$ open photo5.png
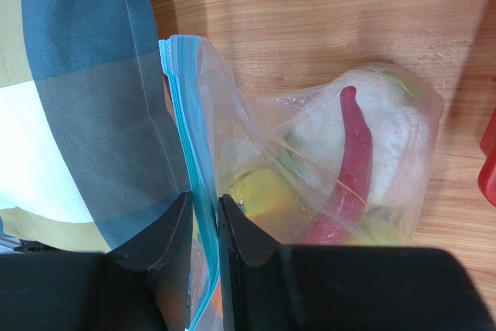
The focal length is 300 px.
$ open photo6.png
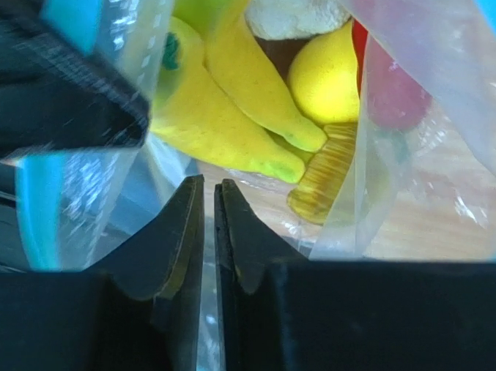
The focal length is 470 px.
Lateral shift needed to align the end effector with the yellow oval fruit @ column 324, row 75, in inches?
2.3 in to the right
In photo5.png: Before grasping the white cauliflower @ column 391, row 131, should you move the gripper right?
yep
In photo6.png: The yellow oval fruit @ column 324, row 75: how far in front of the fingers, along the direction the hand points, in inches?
about 3.6 in
